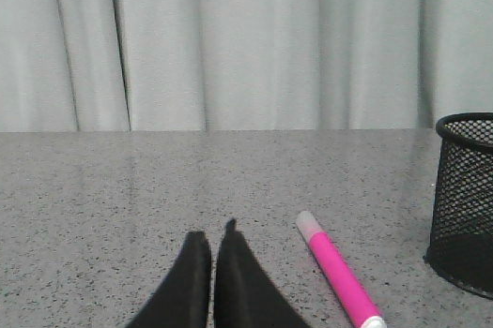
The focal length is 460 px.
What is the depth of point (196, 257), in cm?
9.6
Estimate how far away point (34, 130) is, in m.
0.644
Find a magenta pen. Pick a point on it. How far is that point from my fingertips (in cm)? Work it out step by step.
Where the fingertips would meet: at (212, 264), depth ≈ 11.6 cm
Magenta pen: at (367, 320), depth ≈ 24.7 cm
Forward = object depth - fingertip depth = 24.7 - 11.6 = 13.1 cm
Right of the fingertips ≈ 8.1 cm
Down from the fingertips ≈ 6.6 cm
Straight-line distance = sqrt(forward^2 + right^2 + down^2) = sqrt(13.1^2 + 8.1^2 + 6.6^2) = 16.8 cm
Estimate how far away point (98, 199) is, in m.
0.429
